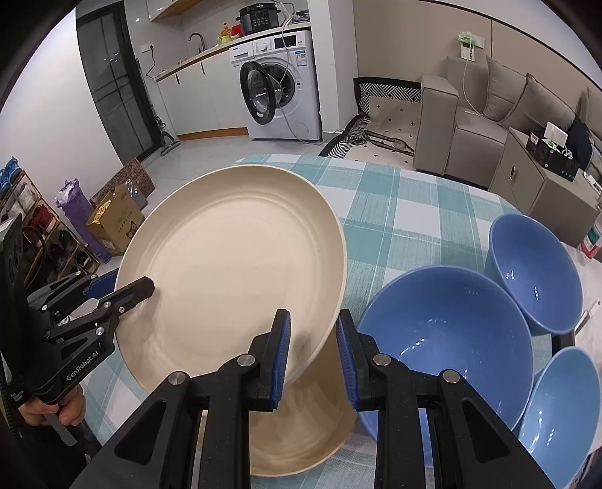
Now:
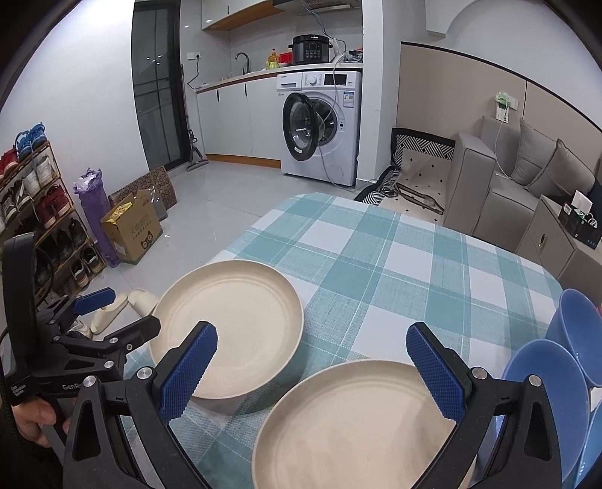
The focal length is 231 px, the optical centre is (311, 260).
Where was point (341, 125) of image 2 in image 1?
[298, 84]
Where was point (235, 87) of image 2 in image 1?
[192, 67]
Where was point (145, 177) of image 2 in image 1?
[120, 172]
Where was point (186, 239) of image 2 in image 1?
hidden
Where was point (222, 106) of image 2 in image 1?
[183, 88]
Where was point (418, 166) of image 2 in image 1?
[386, 111]
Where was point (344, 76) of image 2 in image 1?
[293, 37]
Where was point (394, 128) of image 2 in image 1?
[356, 77]
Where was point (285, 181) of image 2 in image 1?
[254, 146]
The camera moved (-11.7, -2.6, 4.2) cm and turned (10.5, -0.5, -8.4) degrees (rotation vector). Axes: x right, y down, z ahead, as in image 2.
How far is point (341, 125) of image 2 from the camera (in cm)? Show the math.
Match in image 1: (298, 84)
Lens distortion: too large to triangulate
Estimated depth ≈ 130.4 cm
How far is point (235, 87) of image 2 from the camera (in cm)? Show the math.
Match in image 1: (192, 67)
Lens distortion: too large to triangulate
Estimated depth ≈ 153.8 cm
